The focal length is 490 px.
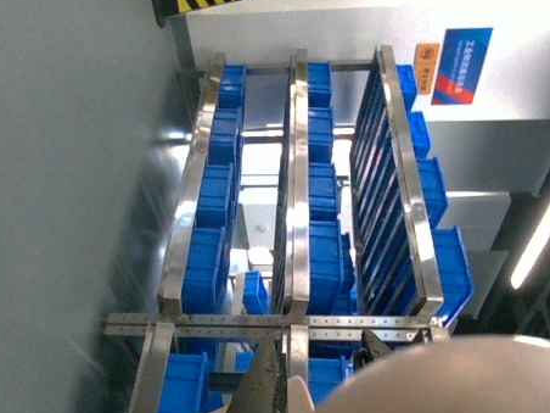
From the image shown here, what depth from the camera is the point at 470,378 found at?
66 millimetres

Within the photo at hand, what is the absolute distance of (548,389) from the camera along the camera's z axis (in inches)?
2.46

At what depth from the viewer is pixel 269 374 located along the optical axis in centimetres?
8.9

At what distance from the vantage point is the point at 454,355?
7.0cm

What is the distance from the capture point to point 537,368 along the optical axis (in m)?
0.07

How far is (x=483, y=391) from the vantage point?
2.51 inches

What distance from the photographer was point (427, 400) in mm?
65
